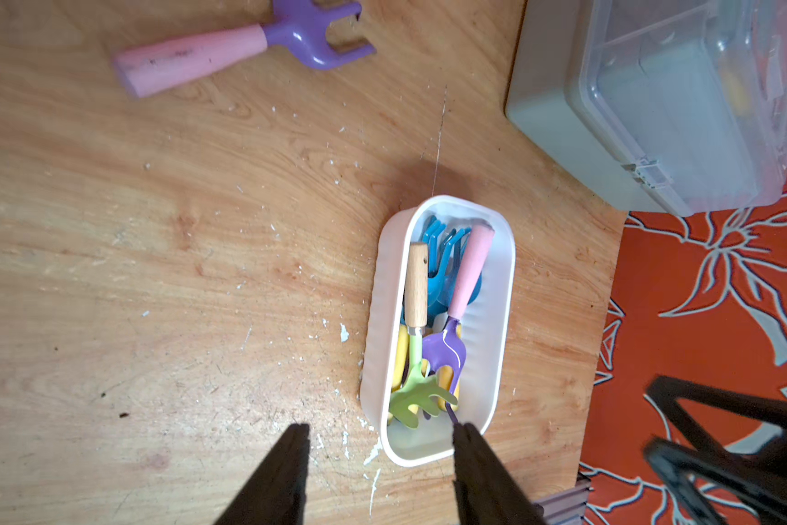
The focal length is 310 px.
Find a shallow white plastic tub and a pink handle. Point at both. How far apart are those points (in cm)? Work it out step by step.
Shallow white plastic tub: at (413, 448), depth ~ 30.8 cm
Pink handle: at (158, 67), depth ~ 20.0 cm
Difference across the image ~ 34.5 cm
Depth difference = 30.8 - 20.0 = 10.8 cm
Total distance = sqrt(difference across the image**2 + depth difference**2) = sqrt(34.5**2 + 10.8**2) = 36.2 cm
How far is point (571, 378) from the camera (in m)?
0.595
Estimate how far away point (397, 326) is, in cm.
27.2
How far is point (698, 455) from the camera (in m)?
0.190
